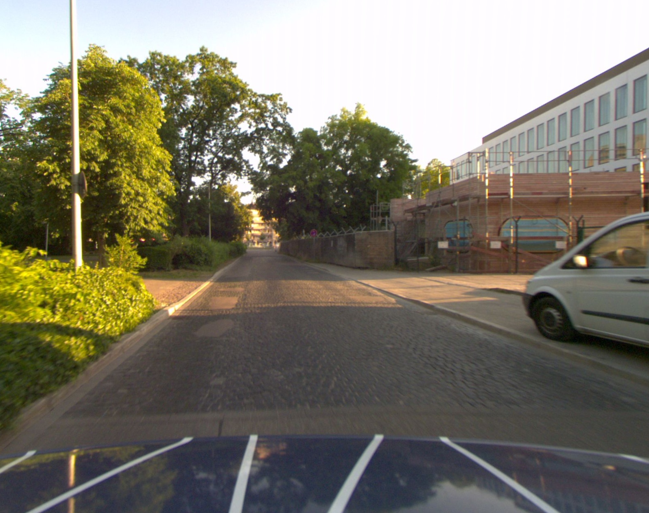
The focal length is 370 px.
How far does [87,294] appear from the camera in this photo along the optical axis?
236 inches

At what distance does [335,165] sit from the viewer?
1864 inches

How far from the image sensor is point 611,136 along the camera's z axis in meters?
41.8

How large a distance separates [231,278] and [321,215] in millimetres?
28144

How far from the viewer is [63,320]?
5413 mm

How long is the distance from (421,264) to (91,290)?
16547mm

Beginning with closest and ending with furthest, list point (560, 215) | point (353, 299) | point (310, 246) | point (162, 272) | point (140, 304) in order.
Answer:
point (140, 304), point (353, 299), point (162, 272), point (560, 215), point (310, 246)

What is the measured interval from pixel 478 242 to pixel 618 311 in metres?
14.9

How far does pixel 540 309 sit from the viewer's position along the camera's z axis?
6.59 meters

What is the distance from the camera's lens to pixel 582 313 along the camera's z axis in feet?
19.0

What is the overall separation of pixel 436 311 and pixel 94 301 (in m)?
7.70

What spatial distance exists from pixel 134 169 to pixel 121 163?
82 centimetres

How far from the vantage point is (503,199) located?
19390 mm

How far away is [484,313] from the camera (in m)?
9.13

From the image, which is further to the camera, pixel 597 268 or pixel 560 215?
pixel 560 215

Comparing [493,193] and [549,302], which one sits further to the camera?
[493,193]

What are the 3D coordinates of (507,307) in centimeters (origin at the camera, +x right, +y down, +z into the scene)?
(420, 121, 991)

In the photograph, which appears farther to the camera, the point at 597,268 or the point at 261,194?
the point at 261,194

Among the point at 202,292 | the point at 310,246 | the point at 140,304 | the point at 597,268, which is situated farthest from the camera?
the point at 310,246

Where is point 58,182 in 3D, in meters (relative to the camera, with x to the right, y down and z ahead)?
(-12.17, -3.38, 14.90)

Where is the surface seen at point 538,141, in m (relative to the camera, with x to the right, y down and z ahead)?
(25.77, -14.45, 52.06)

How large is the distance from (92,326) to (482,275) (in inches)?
706

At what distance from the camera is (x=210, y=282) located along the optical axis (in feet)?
52.2
